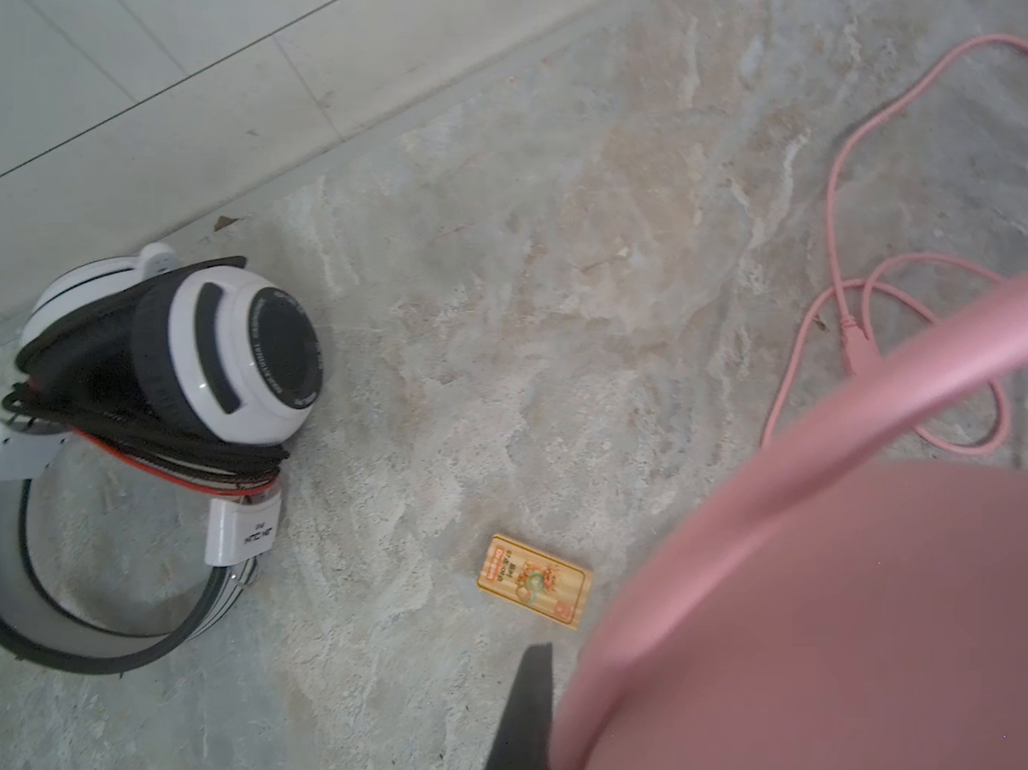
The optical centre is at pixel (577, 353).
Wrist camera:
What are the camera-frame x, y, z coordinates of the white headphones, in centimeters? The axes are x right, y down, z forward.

-17.1, -1.5, 24.5

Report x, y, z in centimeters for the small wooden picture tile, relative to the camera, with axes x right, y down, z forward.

-1.2, 10.0, 27.0

